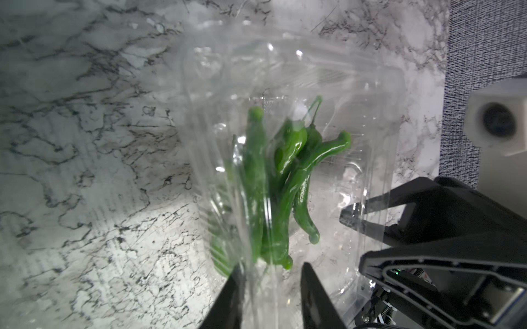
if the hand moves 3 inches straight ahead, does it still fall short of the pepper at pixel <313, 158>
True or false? False.
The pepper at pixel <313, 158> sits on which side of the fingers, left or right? right
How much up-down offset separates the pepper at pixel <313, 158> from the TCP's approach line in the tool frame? A correction of 1.3 inches up.
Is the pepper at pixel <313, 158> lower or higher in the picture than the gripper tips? The pepper at pixel <313, 158> is higher in the picture.
